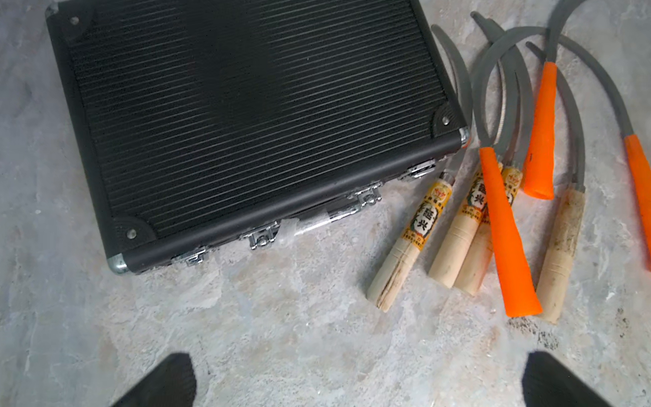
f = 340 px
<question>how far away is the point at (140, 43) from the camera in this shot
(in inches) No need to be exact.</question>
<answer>11 in</answer>
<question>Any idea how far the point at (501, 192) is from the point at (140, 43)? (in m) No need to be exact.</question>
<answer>0.33 m</answer>
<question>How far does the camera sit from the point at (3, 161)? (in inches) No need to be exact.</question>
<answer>13 in</answer>
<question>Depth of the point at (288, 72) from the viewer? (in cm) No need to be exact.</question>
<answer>27 cm</answer>
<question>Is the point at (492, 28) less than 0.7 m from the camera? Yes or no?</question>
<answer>Yes</answer>
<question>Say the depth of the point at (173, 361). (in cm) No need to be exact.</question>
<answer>10 cm</answer>
